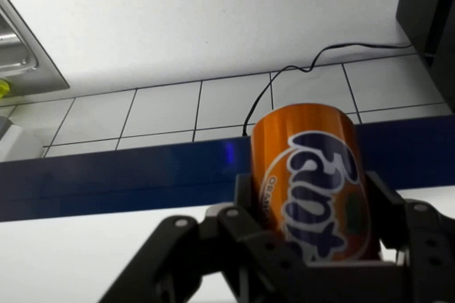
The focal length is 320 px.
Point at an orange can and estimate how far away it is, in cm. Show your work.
Pixel: (311, 176)
Edge pixels: (257, 198), (364, 176)
Span in the image = √((364 − 257)² + (198 − 176)²) = 109 px
Physical span ≈ 4.9 cm
Distance from the camera = focal length × physical span ÷ span in the image = 320 × 4.9 ÷ 109 = 14.4 cm
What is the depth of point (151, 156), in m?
0.31
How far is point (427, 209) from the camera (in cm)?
11.7
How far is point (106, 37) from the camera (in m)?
0.85
